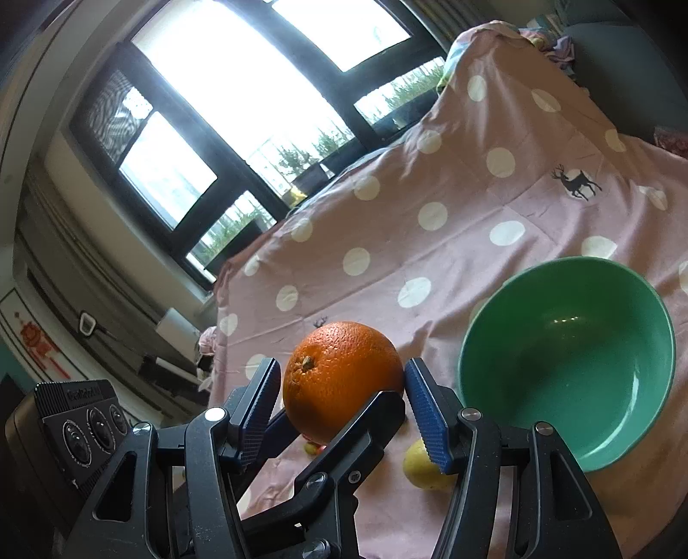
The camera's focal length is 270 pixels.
Find the distance between the point at (215, 394) and the camera. A rough figure will do. Use a full sentence. The camera sees the point at (215, 394) at a depth of 21 inches.
Give me the range from the camera to the point at (125, 245). A rough figure will do. Use a full sentence. Along the camera's viewing axis, the point at (125, 245) is 43 inches out.
How far into the scene is the point at (183, 148), counting from the camera? A rough figure will do. Use a full sentence. The image puts the point at (183, 148) at a depth of 40 inches.
Between the point at (326, 462) and the point at (524, 327), what's closest to the camera? Use a full sentence. Between the point at (524, 327) and the point at (326, 462), the nearer to the camera turns out to be the point at (326, 462).
